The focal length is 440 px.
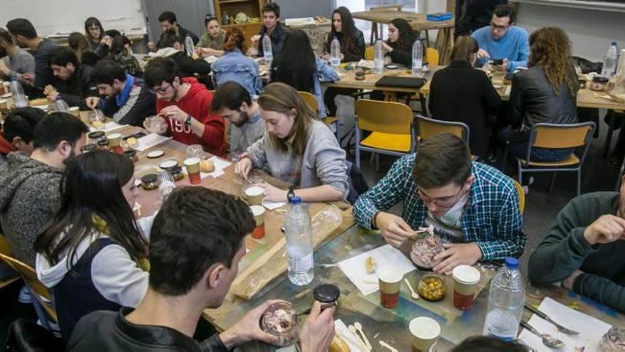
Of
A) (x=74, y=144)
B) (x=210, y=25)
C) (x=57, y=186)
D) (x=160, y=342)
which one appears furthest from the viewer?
(x=210, y=25)

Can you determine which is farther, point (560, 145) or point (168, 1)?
point (168, 1)

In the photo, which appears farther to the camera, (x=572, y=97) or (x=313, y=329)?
(x=572, y=97)

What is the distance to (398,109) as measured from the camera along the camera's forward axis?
3.61 m

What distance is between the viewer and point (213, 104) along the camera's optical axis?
2.85 m

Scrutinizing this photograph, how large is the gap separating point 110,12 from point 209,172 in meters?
6.94

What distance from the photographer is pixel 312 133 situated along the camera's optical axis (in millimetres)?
2443

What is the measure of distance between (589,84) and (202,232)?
3.99m

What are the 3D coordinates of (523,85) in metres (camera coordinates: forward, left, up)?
(3.51, -1.70, 0.72)

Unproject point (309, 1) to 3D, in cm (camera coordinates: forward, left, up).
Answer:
(854, 6, 340)

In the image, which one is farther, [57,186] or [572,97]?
[572,97]

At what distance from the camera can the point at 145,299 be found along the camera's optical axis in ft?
3.99

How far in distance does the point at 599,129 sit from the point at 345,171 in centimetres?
390

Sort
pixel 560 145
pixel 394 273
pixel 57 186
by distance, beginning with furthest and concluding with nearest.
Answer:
pixel 560 145, pixel 57 186, pixel 394 273

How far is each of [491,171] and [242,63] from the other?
10.9 feet

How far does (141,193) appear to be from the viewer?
2.52m

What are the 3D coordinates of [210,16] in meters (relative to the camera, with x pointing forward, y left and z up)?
(7.45, 1.74, 2.72)

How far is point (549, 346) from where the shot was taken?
131cm

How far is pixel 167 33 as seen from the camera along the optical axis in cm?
679

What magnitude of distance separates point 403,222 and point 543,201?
99.8 inches

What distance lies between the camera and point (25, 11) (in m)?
7.59

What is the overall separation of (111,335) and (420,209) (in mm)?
1386

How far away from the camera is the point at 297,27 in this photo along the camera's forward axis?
290 inches
